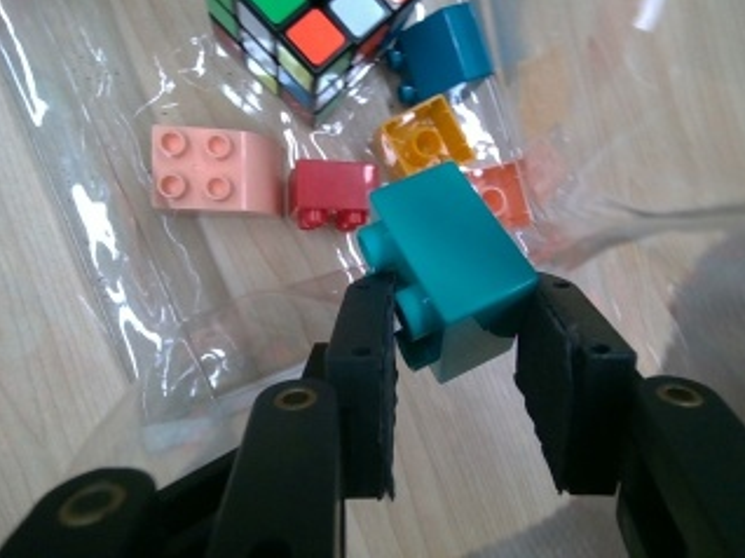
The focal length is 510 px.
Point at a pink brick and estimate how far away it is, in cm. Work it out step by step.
Position in the image: (214, 165)
Endpoints: (153, 167), (280, 173)
Size in the image = √((280 - 153)² + (173 - 167)²) = 127 px
Actual size ≈ 4.7 cm
Depth = focal length × actual size / size in the image = 510 × 4.7 / 127 = 18.9 cm
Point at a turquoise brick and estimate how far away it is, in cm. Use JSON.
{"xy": [436, 240], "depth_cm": 9.3}
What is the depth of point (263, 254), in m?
0.22
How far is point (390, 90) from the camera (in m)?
0.23
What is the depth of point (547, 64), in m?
0.26
